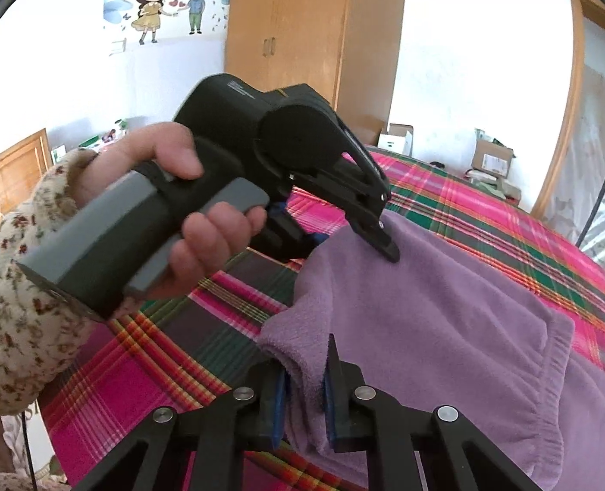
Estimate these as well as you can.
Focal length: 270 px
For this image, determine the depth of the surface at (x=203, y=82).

11 cm

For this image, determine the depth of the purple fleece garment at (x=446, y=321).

16 cm

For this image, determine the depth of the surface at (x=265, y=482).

10 cm

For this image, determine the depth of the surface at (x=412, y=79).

119 cm

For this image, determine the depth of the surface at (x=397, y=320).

16 cm

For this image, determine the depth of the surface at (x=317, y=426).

9 cm

